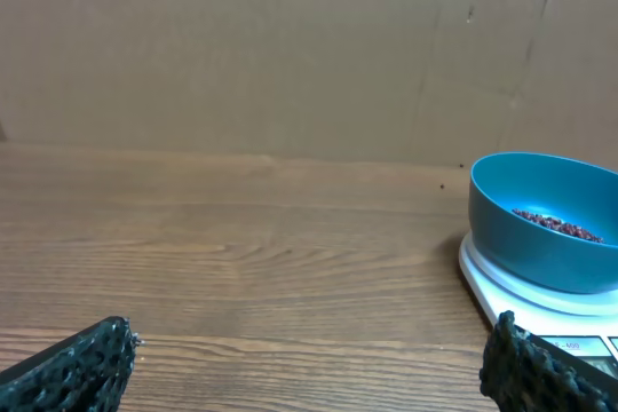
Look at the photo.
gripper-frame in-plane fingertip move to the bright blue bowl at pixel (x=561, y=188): 262 mm right, 82 mm down
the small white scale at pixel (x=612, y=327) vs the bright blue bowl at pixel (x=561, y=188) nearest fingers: small white scale
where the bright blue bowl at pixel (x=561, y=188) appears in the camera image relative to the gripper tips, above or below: above
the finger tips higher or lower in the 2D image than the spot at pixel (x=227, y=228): lower
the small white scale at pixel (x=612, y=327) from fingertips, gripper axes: 239 mm right, 144 mm down, 152 mm forward
